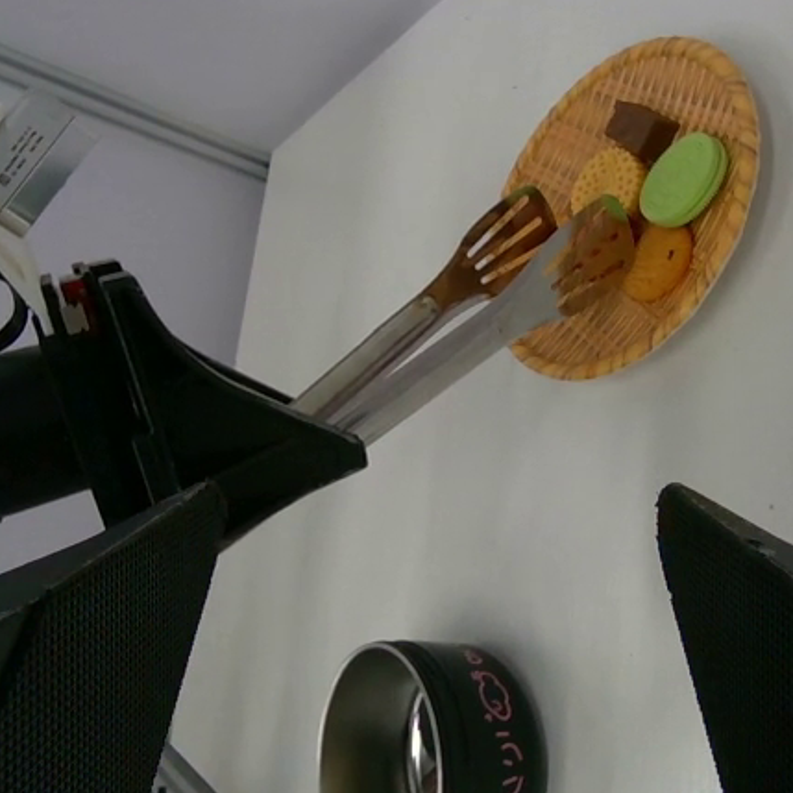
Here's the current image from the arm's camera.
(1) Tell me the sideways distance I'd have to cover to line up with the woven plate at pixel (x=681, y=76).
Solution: 4.6 in to the right
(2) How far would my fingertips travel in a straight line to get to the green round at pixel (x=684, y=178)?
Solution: around 9.4 in
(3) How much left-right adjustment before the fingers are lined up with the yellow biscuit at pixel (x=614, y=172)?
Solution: 3.5 in to the right
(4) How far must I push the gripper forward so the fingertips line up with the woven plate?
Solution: around 10.4 in
